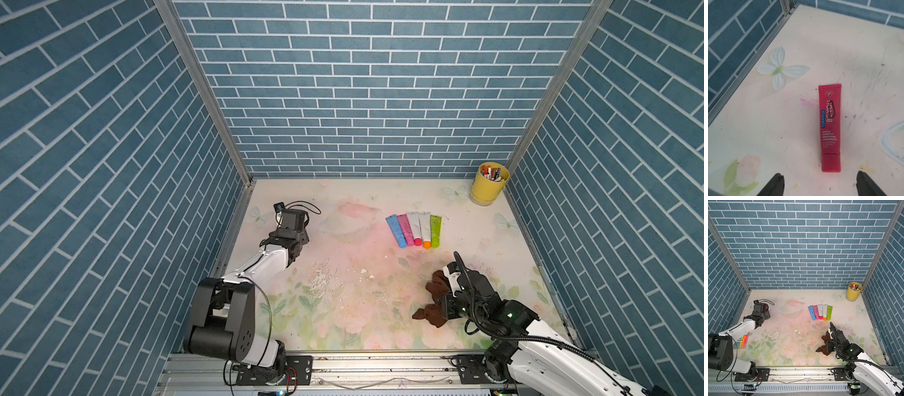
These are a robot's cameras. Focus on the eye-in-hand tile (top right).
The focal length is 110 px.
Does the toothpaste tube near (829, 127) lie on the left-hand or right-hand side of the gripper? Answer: Right.
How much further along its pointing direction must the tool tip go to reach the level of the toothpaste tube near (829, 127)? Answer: Approximately 97 mm.
